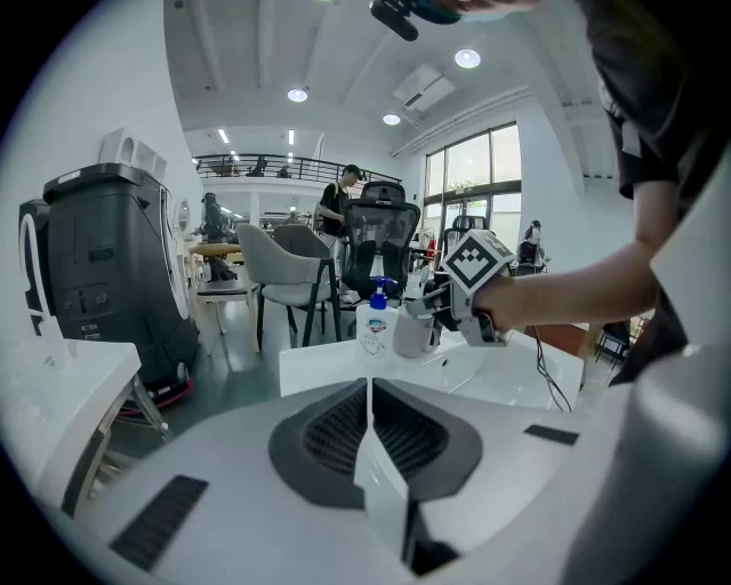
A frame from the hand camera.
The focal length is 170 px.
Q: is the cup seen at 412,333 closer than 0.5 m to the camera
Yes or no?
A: Yes.
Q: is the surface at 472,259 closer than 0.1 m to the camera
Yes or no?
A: No.
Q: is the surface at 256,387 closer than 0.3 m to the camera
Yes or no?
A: No.
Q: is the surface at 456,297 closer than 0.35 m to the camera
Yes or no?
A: Yes.
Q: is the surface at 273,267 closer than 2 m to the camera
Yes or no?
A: Yes.
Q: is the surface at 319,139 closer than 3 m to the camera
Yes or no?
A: No.
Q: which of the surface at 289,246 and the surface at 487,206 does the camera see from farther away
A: The surface at 487,206.
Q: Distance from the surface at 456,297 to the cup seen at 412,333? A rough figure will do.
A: Around 0.13 m.
